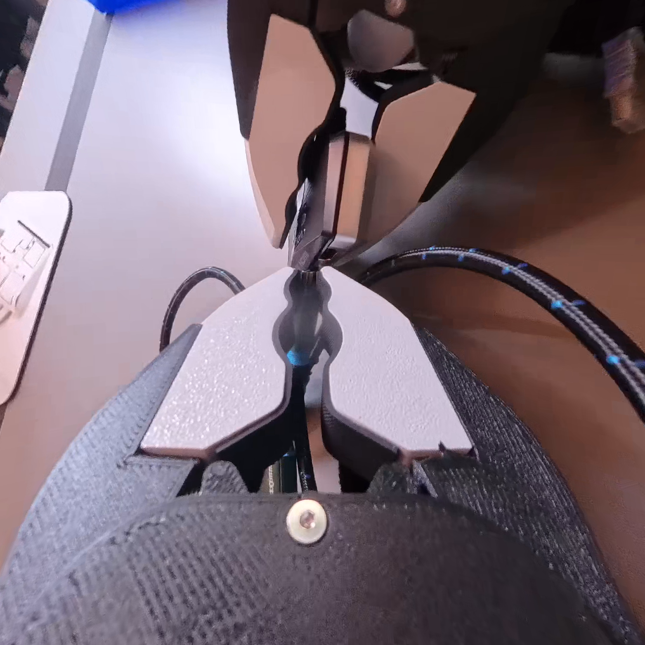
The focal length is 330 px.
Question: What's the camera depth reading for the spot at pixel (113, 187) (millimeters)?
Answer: 304 mm

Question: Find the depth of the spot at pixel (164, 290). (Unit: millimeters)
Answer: 258 mm

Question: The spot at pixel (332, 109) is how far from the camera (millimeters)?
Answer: 110 mm

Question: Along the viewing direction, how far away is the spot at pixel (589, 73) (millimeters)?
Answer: 157 mm

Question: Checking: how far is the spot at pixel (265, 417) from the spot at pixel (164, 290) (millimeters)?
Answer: 224 mm

